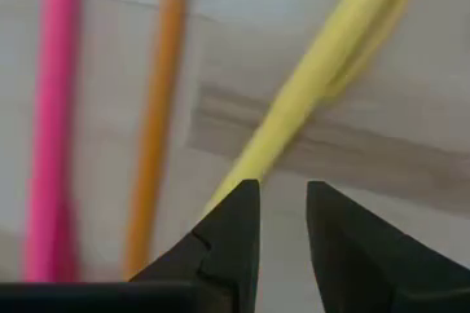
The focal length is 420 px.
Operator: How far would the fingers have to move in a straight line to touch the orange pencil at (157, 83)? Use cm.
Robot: About 6.2 cm.
